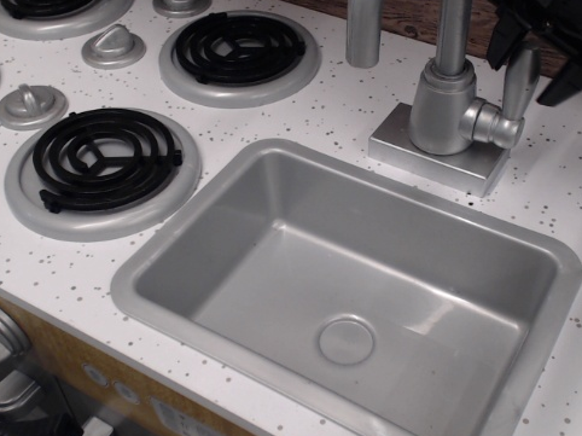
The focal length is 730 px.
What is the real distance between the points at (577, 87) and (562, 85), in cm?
1.0
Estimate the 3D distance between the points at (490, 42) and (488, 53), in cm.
1.0
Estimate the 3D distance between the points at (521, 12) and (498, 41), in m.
0.027
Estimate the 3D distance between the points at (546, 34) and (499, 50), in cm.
3.1
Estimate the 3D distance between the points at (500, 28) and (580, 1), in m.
0.055
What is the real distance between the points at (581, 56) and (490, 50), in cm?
5.6
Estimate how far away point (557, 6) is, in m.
0.401
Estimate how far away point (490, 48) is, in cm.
45.3
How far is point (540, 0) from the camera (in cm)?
40.7
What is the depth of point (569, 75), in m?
0.430
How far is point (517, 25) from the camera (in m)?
0.424
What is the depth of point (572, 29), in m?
0.405
